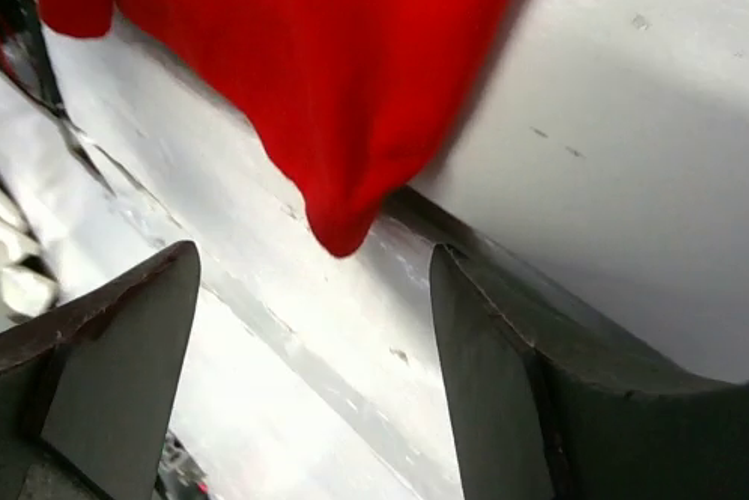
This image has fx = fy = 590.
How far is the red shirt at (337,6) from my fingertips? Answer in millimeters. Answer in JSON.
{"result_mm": 61}
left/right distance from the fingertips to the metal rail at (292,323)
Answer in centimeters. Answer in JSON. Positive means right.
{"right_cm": -1.1}
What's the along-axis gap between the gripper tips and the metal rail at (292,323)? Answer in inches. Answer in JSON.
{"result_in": 1.1}
